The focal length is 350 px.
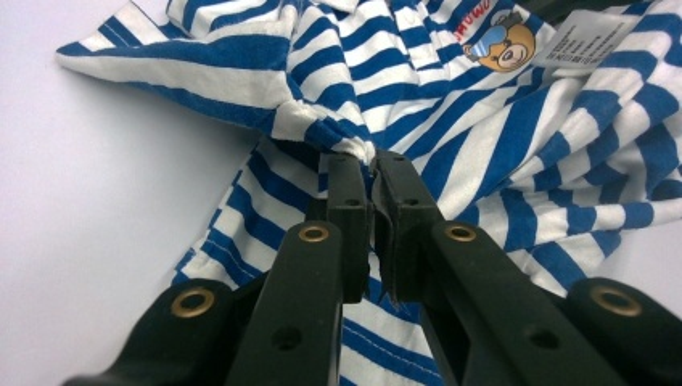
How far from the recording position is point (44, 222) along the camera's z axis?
0.385 feet

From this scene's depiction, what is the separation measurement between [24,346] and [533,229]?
185mm

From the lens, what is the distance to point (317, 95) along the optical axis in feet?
0.50

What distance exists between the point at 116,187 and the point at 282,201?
0.06 m

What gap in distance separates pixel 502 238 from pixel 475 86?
87 mm

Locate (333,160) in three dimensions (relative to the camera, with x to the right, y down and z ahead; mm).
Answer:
(-2, -11, 114)

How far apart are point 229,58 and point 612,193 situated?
0.18 m

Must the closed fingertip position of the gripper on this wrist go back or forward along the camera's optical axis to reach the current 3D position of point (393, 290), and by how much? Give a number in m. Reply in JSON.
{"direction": "back", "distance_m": 0.024}

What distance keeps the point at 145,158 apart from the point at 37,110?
4.5 centimetres

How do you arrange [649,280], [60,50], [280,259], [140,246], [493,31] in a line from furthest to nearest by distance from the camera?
[493,31] → [649,280] → [60,50] → [140,246] → [280,259]

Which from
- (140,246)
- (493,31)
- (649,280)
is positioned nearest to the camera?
(140,246)

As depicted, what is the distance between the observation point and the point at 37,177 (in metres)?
0.12

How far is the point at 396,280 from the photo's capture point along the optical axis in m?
0.09

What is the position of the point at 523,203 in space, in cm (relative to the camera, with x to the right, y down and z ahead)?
(8.4, 0.5, 16.0)

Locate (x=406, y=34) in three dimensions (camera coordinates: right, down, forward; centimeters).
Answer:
(3.7, -9.1, 19.8)

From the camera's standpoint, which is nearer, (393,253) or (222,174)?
(393,253)

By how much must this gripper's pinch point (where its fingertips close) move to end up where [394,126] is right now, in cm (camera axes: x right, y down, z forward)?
(1.6, -3.4, 5.7)

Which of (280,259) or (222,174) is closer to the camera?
(280,259)

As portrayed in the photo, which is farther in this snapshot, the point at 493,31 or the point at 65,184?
the point at 493,31

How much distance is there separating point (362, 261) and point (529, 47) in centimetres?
17.7

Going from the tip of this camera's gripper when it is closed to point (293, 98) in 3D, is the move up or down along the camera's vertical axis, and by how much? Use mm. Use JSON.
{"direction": "up", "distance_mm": 34}

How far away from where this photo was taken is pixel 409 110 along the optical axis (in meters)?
0.17

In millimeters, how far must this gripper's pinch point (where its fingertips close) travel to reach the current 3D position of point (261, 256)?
49

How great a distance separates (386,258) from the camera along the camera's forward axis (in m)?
0.09

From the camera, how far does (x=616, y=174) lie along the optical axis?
0.557 ft

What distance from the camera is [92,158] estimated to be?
0.13 meters

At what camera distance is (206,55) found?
0.11 m
